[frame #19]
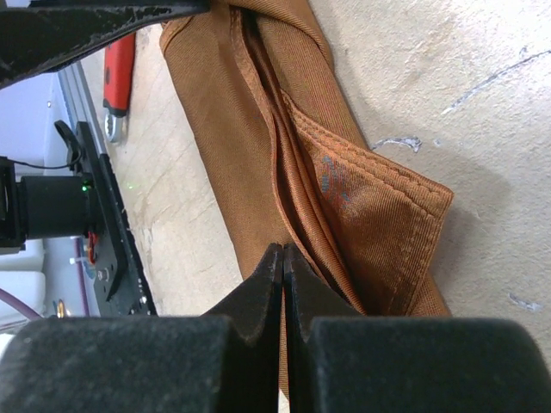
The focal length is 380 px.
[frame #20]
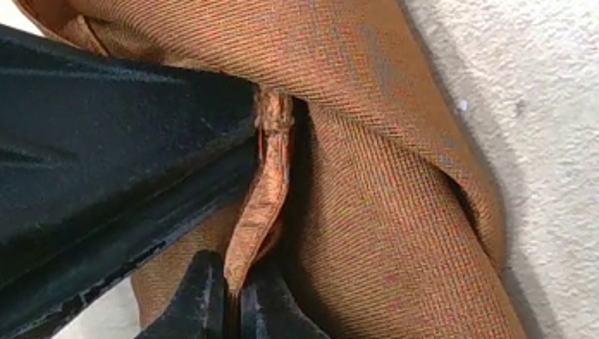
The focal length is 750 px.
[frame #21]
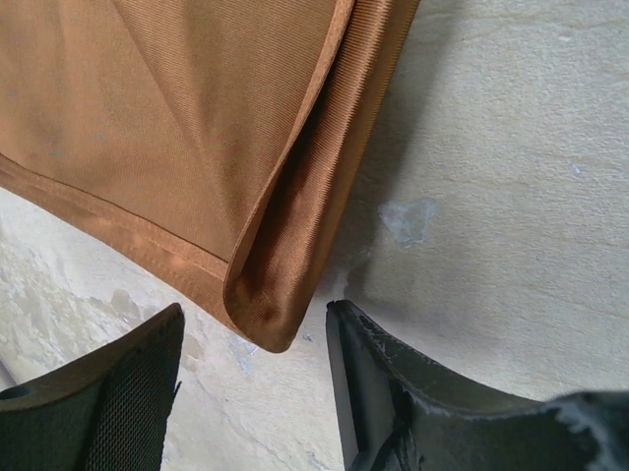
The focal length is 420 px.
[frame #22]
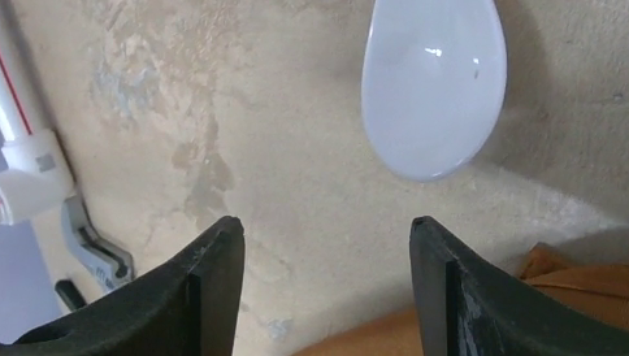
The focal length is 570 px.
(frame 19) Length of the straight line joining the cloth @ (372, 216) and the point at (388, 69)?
about 48 mm
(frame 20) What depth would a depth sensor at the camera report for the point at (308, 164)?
about 120 mm
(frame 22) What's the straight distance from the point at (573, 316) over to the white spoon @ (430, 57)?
about 82 mm
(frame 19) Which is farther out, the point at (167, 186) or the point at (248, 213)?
the point at (167, 186)
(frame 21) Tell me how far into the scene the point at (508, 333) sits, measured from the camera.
about 138 mm
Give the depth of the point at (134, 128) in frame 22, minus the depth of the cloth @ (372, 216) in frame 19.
188 mm
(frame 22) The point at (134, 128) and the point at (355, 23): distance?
about 169 mm
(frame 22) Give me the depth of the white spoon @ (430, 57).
about 145 mm
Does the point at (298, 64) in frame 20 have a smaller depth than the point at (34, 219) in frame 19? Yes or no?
yes
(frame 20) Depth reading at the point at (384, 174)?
about 111 mm
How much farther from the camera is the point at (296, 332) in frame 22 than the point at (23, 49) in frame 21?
106 mm
